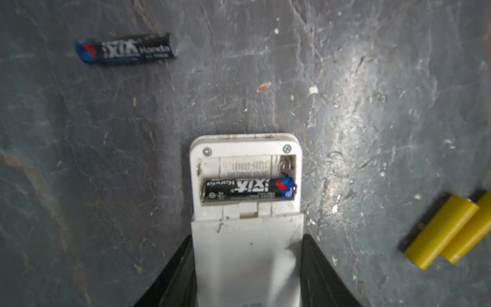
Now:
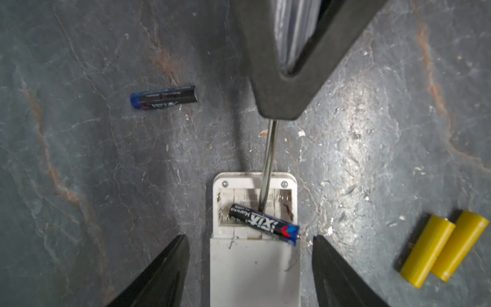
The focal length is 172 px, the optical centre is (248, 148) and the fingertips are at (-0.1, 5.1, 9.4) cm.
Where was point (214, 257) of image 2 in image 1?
[198, 243]
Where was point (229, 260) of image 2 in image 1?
[217, 245]
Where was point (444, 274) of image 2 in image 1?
[453, 257]
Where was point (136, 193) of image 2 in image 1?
[98, 159]
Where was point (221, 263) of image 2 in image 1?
[208, 249]
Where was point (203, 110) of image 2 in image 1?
[181, 49]
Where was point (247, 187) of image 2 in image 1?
[237, 155]
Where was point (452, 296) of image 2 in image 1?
[452, 274]
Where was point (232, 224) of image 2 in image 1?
[220, 202]
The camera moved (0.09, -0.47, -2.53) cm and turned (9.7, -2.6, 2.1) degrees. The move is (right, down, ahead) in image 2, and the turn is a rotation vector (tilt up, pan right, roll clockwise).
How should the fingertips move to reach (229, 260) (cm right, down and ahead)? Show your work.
Same point in image 1: (217, 245)
Lens distortion: small
Corrected for the turn = (217, 245) rotated by (-9.7, 2.6, -2.1) degrees = (226, 288)
Shift in y = 288 - 260 = 28 px
Pixels from centre = 288 - 148 = 140 px
Depth = (focal length * move down - pixels from centre * move ahead) / shift = (172 * (-0.47) - 140 * (-2.53)) / 28 = (-80.84 - (-354.2)) / 28 = 273.36 / 28 = 9.8 cm
Right of the camera ~ -1.1 cm
Down from the camera ~ 5.9 cm
Offset = (right, down, depth) - fingertips = (-1.1, 5.9, 9.8) - (-0.1, 5.1, 9.4) = (-1.0, 0.8, 0.4) cm
Is that point where the fingertips would close? yes
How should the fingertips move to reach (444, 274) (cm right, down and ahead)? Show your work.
Same point in image 1: (453, 257)
Lens distortion: small
Corrected for the turn = (453, 257) rotated by (-9.7, 2.6, -2.1) degrees = (510, 303)
Shift in x = 510 - 444 = 66 px
Pixels from centre = 510 - 248 = 262 px
Depth = (focal length * move right - pixels from centre * move ahead) / shift = (172 * 0.09 - 262 * (-2.53)) / 66 = (15.48 - (-662.86)) / 66 = 678.34 / 66 = 10.3 cm
Right of the camera ~ 11.7 cm
Down from the camera ~ 7.1 cm
Offset = (right, down, depth) - fingertips = (11.7, 7.1, 10.3) - (-0.1, 5.1, 9.4) = (11.8, 2.0, 0.9) cm
Is that point where the fingertips would close? no
